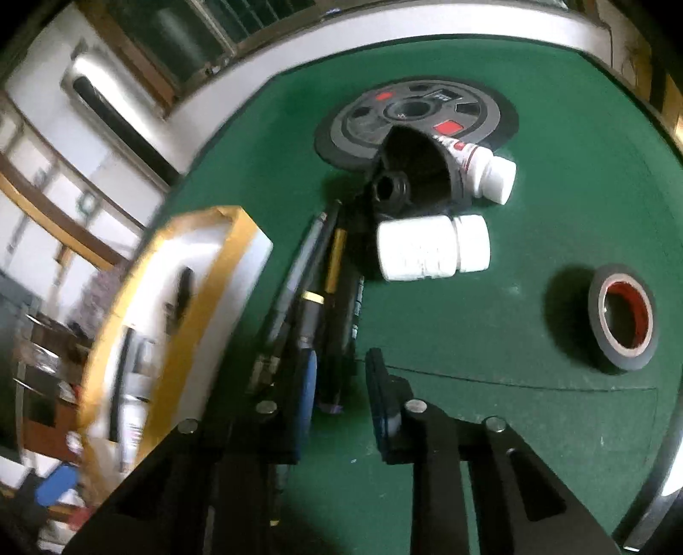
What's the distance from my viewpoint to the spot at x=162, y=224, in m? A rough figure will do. Approximately 0.36m.
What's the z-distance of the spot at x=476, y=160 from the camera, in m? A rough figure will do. Roughly 0.13m from the viewpoint.
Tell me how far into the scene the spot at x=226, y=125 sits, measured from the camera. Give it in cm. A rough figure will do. Roughly 48cm.
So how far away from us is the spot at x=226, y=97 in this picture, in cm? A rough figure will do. The camera is 120cm from the spot at x=226, y=97.
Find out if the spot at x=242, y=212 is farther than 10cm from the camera Yes.
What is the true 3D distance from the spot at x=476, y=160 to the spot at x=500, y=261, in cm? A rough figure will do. It comes to 6cm.
